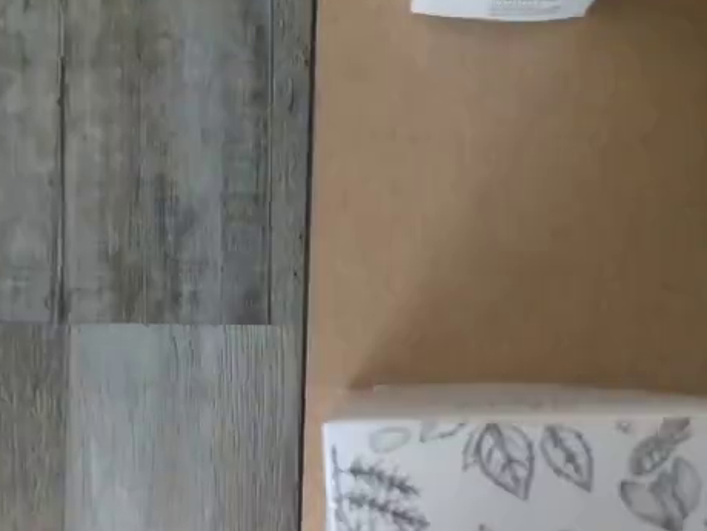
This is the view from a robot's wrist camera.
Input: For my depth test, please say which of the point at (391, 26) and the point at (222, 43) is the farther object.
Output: point at (222, 43)
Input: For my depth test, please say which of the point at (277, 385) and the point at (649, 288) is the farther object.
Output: point at (277, 385)
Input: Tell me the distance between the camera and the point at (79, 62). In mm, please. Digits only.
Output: 386
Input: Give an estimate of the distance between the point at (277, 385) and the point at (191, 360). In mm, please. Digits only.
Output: 37
